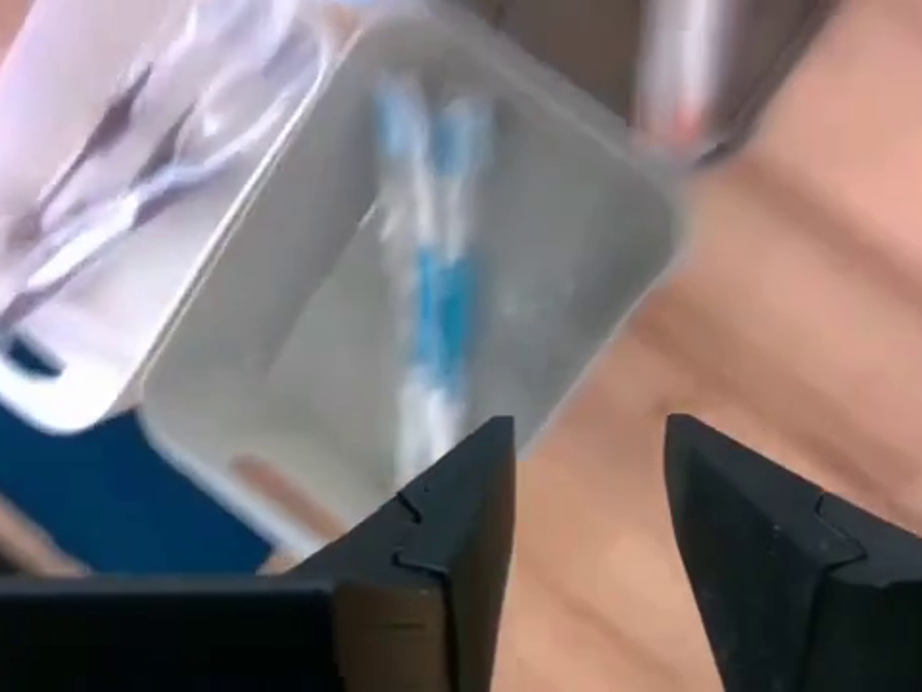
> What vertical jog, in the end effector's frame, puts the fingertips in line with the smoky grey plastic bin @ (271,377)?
Down by 7.2 cm.
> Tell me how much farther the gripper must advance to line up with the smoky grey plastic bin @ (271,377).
19.0 cm.
